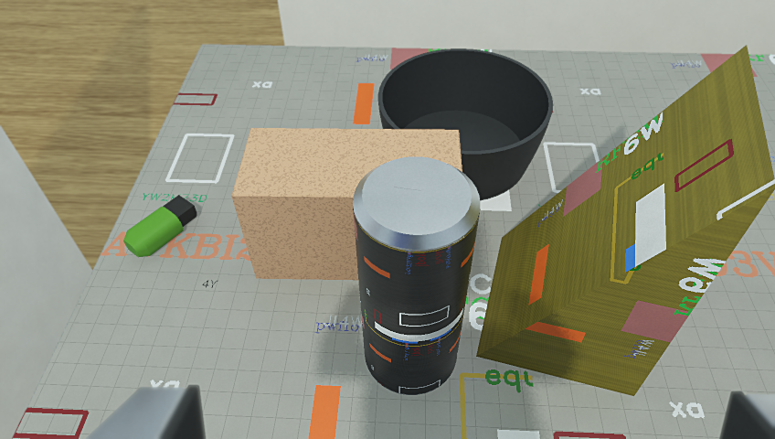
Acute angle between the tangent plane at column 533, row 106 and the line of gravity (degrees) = 9
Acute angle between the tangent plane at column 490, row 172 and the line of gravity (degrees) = 9
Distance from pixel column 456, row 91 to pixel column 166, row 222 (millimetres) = 246
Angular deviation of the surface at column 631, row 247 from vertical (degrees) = 28
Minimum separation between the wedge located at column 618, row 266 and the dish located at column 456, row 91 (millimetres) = 35
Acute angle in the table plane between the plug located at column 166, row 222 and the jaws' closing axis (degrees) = 53
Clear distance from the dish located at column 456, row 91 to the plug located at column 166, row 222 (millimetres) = 141
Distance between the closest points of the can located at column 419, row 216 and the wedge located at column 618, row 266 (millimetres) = 12
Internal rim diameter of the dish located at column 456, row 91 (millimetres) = 118
